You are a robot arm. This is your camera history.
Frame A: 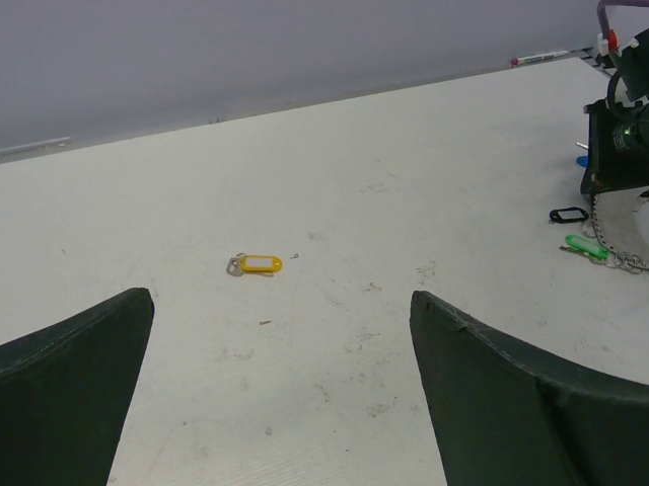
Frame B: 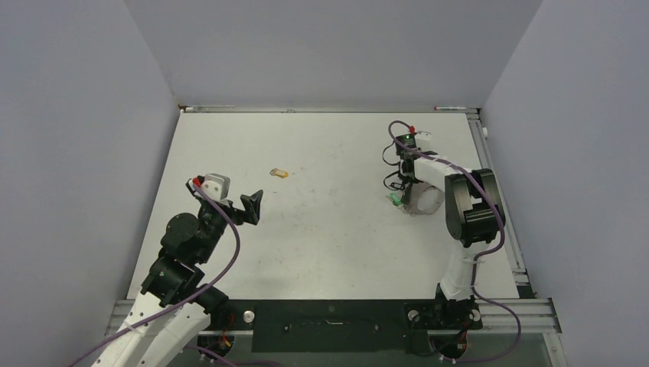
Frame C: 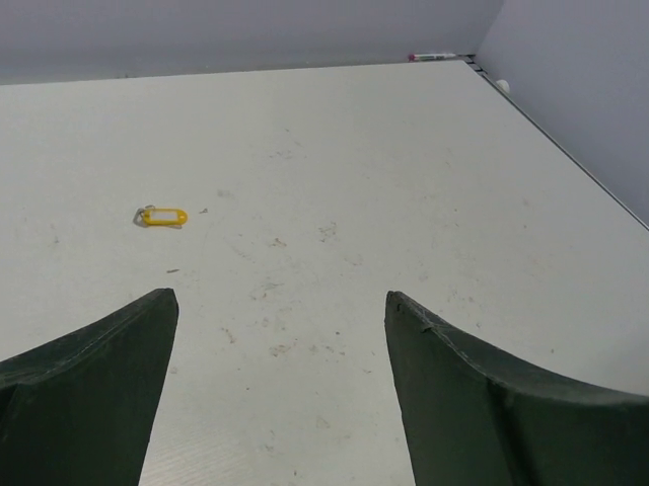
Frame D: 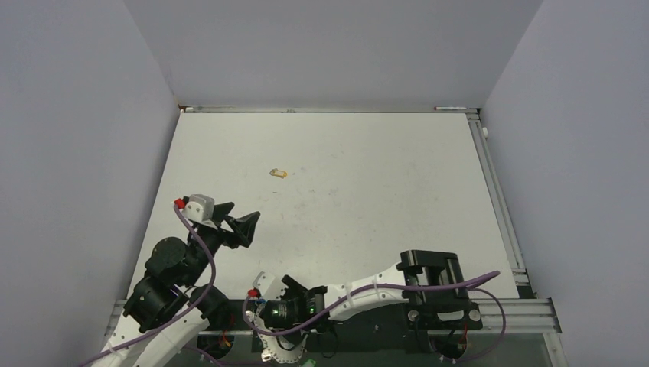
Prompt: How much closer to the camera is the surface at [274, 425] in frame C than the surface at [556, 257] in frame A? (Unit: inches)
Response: 5.9 inches

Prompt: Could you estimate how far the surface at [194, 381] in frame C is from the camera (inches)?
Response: Around 15.2 inches

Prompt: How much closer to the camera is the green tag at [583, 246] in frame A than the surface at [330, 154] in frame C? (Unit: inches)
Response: 4.0 inches

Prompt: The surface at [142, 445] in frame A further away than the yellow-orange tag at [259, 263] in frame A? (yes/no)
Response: No

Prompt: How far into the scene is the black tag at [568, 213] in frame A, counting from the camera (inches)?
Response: Around 22.6 inches

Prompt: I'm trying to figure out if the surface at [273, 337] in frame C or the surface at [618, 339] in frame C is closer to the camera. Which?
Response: The surface at [273, 337] in frame C

